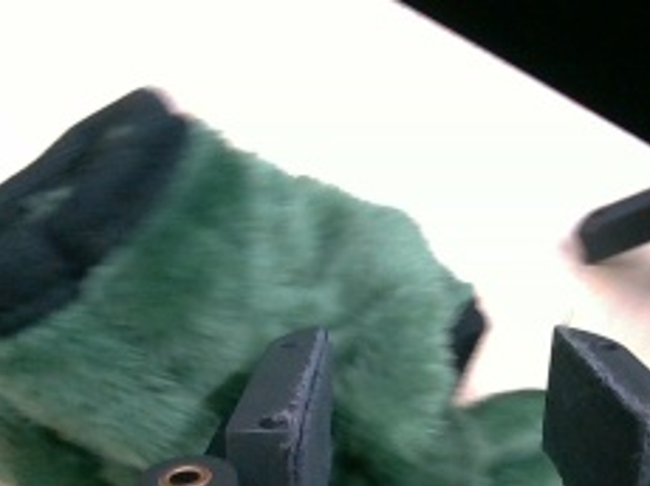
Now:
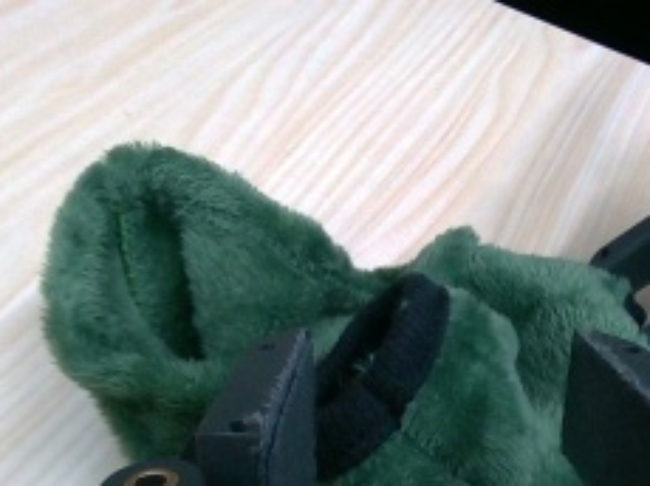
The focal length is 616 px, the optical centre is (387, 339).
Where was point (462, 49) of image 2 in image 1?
[461, 97]
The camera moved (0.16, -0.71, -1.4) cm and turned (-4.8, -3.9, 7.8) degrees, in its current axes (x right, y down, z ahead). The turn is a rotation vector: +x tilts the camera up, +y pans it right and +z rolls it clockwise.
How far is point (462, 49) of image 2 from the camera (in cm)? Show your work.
Same point in image 1: (461, 97)
Lens distortion: small
Without the rotation = (461, 97) rotated by (4.8, 3.9, -7.8) degrees = (469, 22)
Shift in y = 22 - 49 = -27 px
Pixels from centre = 22 - 339 = -317 px
Depth = (focal length * move down - pixels from centre * move ahead) / shift = (616 * (-0.71) - (-317) * (-1.4)) / (-27) = (-437.36 - 443.8) / (-27) = -881.16 / (-27) = 32.6 cm
